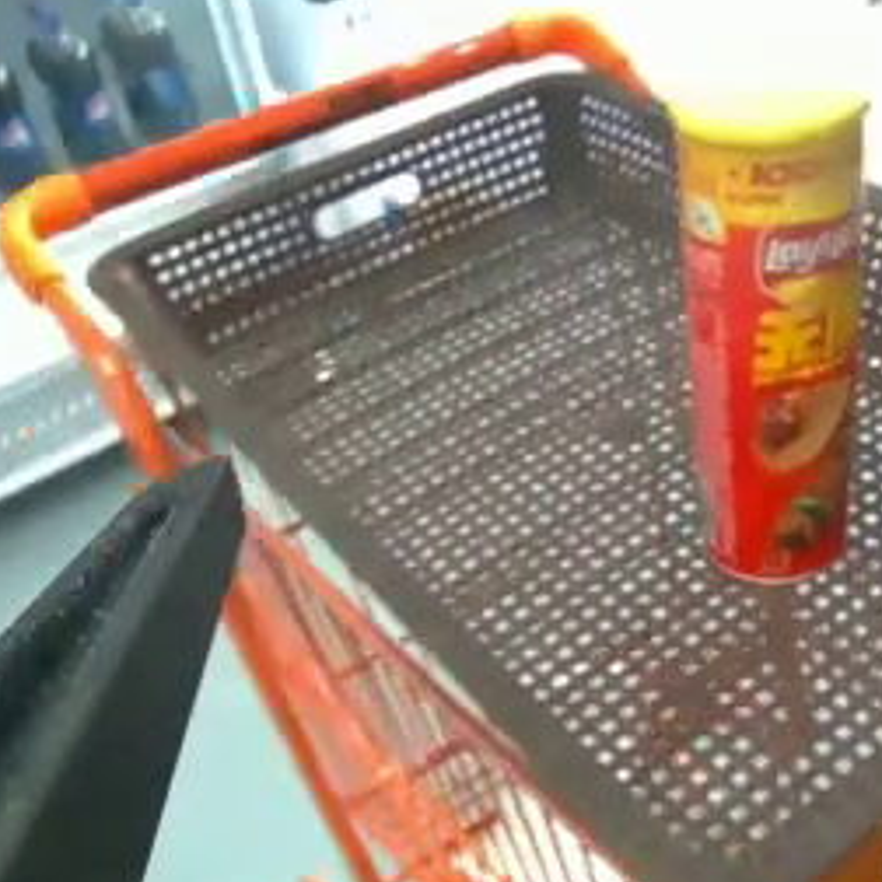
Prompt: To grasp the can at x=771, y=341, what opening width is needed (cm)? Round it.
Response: 6 cm

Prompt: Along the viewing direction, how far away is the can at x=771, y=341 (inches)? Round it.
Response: 17 in

